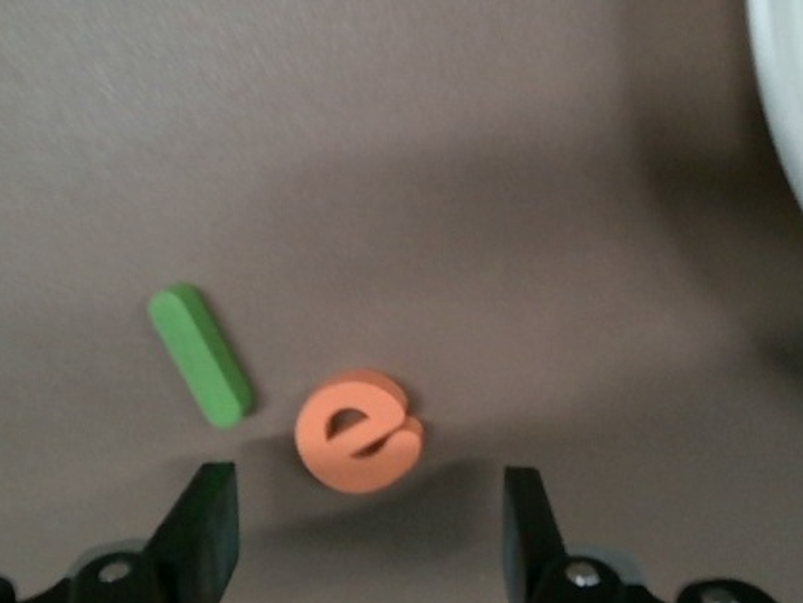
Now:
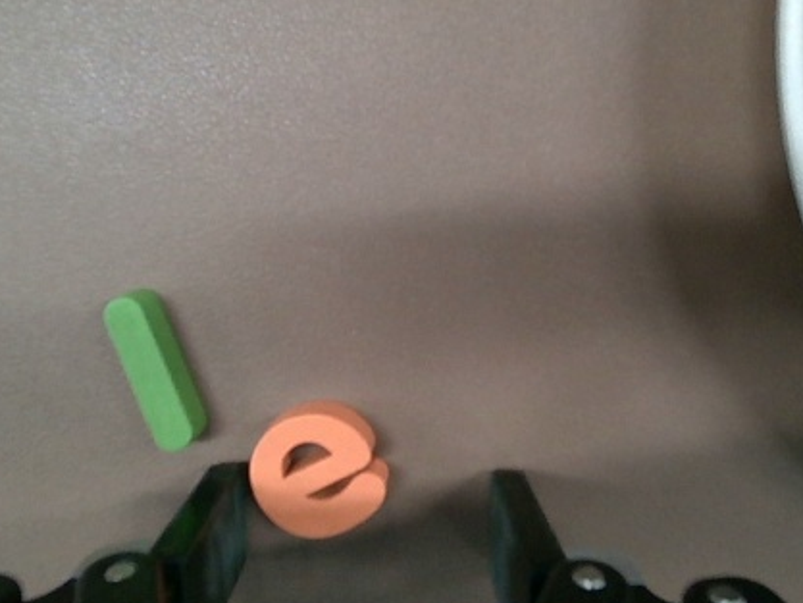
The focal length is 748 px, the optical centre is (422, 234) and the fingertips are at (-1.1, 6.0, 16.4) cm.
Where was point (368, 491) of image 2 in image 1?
[404, 447]
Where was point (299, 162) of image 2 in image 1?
[311, 153]
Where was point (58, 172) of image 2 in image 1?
[91, 183]
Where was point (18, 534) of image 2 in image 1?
[92, 514]
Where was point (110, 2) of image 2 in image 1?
[119, 18]
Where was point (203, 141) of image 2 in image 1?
[220, 142]
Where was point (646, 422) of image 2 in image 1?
[649, 357]
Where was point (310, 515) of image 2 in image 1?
[354, 472]
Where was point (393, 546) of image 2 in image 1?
[429, 495]
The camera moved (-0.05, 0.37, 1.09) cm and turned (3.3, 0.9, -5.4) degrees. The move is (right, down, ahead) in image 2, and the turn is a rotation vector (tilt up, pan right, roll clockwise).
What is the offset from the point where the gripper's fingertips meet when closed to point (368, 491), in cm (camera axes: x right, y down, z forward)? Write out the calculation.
In image 1: (404, 447)
Lens distortion: small
Without the rotation = (404, 447) rotated by (-3.3, -0.9, 5.4) degrees = (369, 491)
Shift in x = 369 − 368 = 1 px, too small to triangulate
Estimated depth ≈ 14.7 cm
Right of the camera = (x − centre x) × depth ÷ focal length = (368 − 422) × 14.7 ÷ 748 = -1.1 cm
Down from the camera = (y − centre y) × depth ÷ focal length = (491 − 234) × 14.7 ÷ 748 = 5.1 cm
Offset = (right, down, depth) − fingertips = (-1.1, 5.1, 14.7) − (-1.1, 6.0, 16.4) = (0.0, -0.9, -1.7) cm
Is that point where the fingertips would close? maybe
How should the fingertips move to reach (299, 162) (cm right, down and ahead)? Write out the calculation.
In image 1: (311, 153)
Lens distortion: small
Without the rotation = (311, 153) rotated by (-3.3, -0.9, 5.4) degrees = (306, 186)
Shift in y = 186 − 162 = 24 px
Pixels from centre = 186 − 234 = -48 px
Depth = (focal length × move down − pixels from centre × move ahead) ÷ shift = (748 × 0.37 − (-48) × 1.09) ÷ 24 = (276.76 − (-52.32)) ÷ 24 = 329.08 ÷ 24 = 13.7 cm
Right of the camera = (x − centre x) × depth ÷ focal length = (299 − 422) × 13.7 ÷ 748 = -2.3 cm
Down from the camera = (y − centre y) × depth ÷ focal length = (162 − 234) × 13.7 ÷ 748 = -1.3 cm
Offset = (right, down, depth) − fingertips = (-2.3, -1.3, 13.7) − (-1.1, 6.0, 16.4) = (-1.2, -7.3, -2.7) cm
Is that point where the fingertips would close? no
